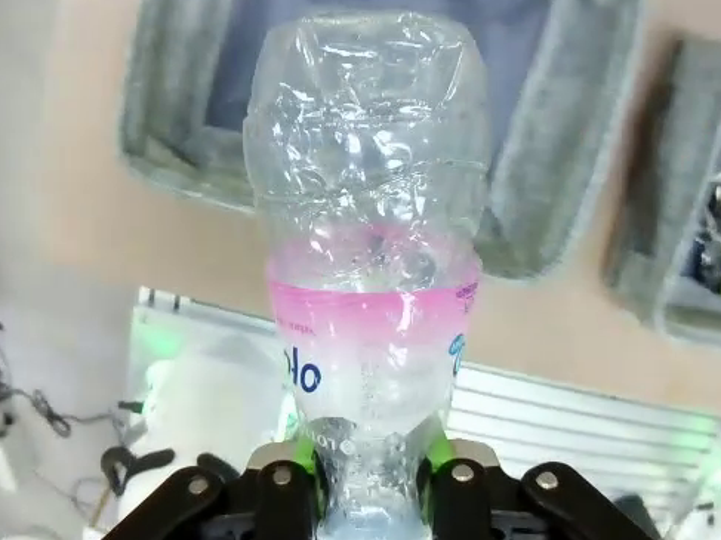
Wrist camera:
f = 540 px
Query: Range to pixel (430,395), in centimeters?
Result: 11.0
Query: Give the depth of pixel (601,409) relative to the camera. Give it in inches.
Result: 24.9
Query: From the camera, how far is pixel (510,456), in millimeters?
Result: 656
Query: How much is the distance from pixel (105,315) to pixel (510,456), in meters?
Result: 1.206
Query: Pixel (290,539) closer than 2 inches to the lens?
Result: No
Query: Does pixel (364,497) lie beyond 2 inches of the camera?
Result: Yes
